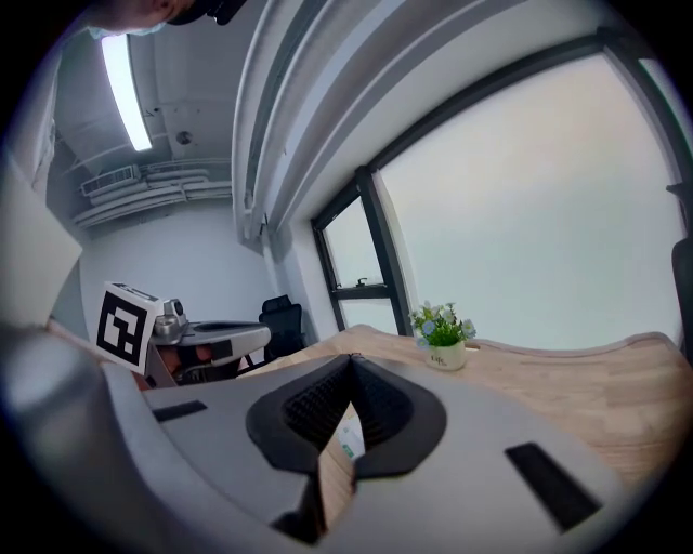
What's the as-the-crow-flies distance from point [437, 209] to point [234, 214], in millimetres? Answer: Straight line: 1914 mm.
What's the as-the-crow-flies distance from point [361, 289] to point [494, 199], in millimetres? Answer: Straight line: 1151 mm.
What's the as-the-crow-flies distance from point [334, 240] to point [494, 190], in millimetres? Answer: Straight line: 1414 mm.
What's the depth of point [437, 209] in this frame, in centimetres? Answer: About 79.9 cm.
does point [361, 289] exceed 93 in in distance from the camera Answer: no
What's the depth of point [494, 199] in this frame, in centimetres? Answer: The camera is 56.1 cm from point [494, 199].
